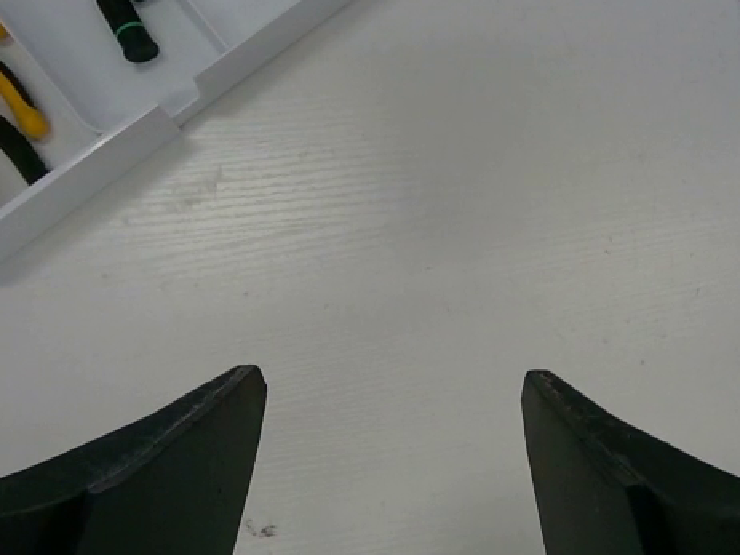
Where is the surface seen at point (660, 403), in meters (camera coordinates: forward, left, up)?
(0.346, -0.169, -0.073)

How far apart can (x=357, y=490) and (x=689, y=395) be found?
0.653 feet

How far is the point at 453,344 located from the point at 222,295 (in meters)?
0.130

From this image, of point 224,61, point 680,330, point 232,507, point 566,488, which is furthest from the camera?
point 680,330

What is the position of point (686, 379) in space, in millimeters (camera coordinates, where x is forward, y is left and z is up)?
(348, -185, -60)

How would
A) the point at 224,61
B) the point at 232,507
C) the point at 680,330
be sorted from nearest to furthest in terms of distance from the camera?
the point at 232,507
the point at 224,61
the point at 680,330

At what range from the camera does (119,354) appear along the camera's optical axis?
13.52 inches

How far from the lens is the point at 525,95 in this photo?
1.193ft

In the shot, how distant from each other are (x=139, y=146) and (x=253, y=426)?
23.7 cm

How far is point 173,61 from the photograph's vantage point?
356mm

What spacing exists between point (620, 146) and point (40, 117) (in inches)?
12.63

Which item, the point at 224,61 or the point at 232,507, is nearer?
the point at 232,507

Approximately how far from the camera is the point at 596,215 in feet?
1.172

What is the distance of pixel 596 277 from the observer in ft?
1.159

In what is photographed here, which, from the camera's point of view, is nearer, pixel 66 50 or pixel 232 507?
pixel 232 507

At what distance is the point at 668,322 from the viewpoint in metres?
0.351

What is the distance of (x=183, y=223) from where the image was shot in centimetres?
35.2

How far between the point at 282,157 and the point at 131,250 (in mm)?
96

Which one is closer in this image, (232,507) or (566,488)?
(566,488)

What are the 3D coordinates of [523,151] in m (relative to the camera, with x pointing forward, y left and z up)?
(0.360, -0.089, 0.073)

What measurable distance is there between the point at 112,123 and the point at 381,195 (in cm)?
15.0

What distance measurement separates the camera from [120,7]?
0.343 meters

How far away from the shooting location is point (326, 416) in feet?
1.123
